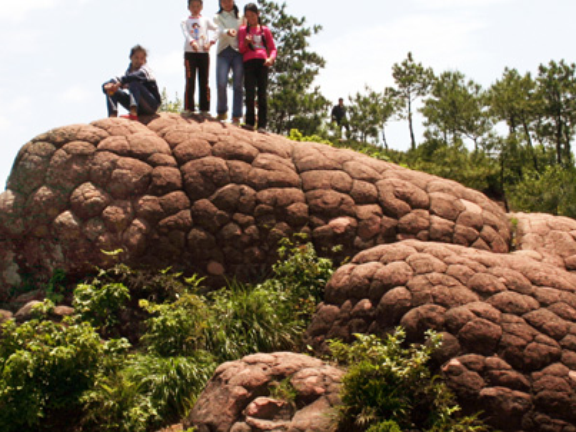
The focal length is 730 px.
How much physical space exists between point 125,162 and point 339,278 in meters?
2.95

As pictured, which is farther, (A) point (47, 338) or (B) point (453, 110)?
(B) point (453, 110)

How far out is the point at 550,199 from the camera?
50.7 ft

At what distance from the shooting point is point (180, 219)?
8.21m

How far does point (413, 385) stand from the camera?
590cm

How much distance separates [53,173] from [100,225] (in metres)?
0.89

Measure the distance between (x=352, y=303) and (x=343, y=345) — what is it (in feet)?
1.90

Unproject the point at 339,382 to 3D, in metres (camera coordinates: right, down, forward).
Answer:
(0.43, 1.41, 6.25)

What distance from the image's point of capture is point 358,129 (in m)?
26.1

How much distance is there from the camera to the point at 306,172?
8885 millimetres

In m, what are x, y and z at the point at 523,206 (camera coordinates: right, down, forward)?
(5.07, -0.21, 15.78)

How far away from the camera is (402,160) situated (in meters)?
20.4

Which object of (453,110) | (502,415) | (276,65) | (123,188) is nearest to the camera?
(502,415)

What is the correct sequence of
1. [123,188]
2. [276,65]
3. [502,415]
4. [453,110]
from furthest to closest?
1. [453,110]
2. [276,65]
3. [123,188]
4. [502,415]

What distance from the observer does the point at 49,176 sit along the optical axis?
27.3 feet

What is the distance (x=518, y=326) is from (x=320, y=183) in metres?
3.25

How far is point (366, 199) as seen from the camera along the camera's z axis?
8.72 meters

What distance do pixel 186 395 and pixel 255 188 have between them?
8.83 ft

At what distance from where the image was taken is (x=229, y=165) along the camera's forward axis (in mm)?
8622

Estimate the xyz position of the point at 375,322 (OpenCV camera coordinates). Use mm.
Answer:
(778, 951, 6580)

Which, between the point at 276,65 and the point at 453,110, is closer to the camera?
the point at 276,65

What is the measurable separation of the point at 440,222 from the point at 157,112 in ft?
12.9

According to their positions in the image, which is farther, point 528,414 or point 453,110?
point 453,110
